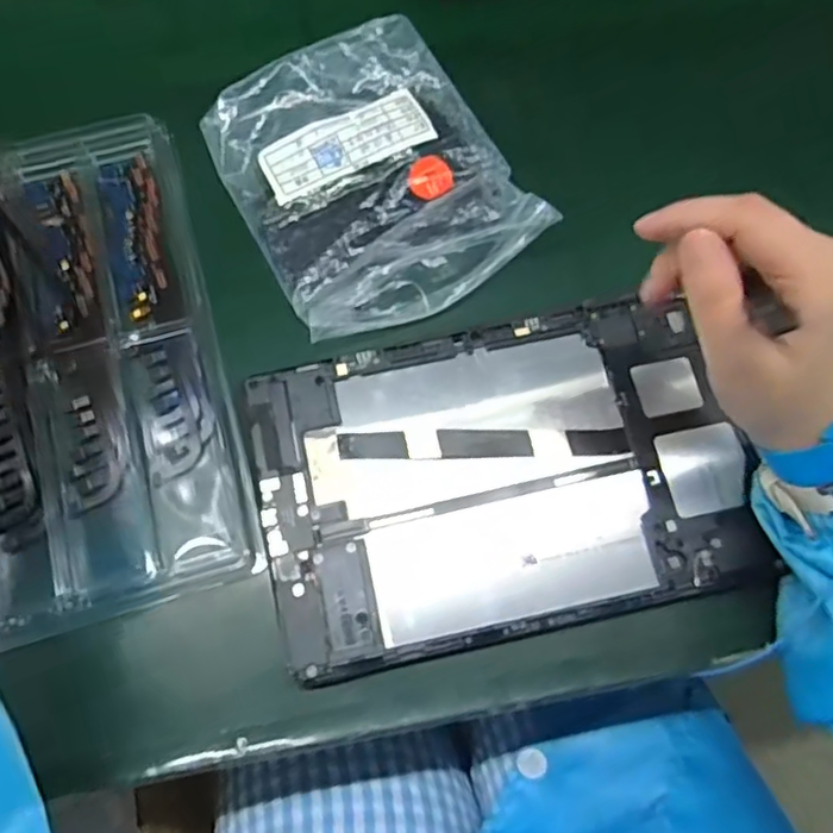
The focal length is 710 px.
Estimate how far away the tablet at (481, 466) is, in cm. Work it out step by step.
Endpoints: (267, 556), (746, 445)
Physical size ≈ 23.6 cm
Apparent size = √((746 - 267)² + (556 - 445)²) = 492 px
Depth = focal length · physical size / apparent size = 710 · 23.6 / 492 = 34.1 cm
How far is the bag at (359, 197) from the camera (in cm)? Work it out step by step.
Endpoints: (297, 50), (446, 310)
Physical size ≈ 16.5 cm
Apparent size = √((446 - 297)² + (310 - 50)²) = 300 px
Depth = focal length · physical size / apparent size = 710 · 16.5 / 300 = 39.0 cm
